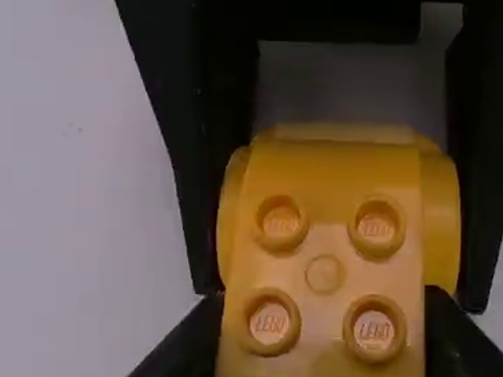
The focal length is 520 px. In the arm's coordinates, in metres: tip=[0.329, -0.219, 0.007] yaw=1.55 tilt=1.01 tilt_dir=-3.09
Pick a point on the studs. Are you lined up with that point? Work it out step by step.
Studs: at (376, 330)
Spot straight below the gripper: (324, 317)
Gap right in the image ~ 0.009 m
Gap up in the image ~ -0.005 m
Image right, in the arm's axes = (cos(yaw), sin(yaw)) = (cos(1.55), sin(1.55)) = (0.021, 1.000)
Image up, in the arm's axes = (-sin(yaw), cos(yaw)) = (-1.000, 0.021)
Move = gap right * image right + gap up * image up = 0.009 * (0.021, 1.000) + (-0.005) * (-1.000, 0.021) = (0.005, 0.009) m
New position = tip + move = (0.329, -0.219) + (0.005, 0.009) = (0.334, -0.210) m
Length of the move = sqrt(0.005**2 + 0.009**2) = 0.010 m
Lined up (within 0.02 m)? 0.010 < 0.02, so yes
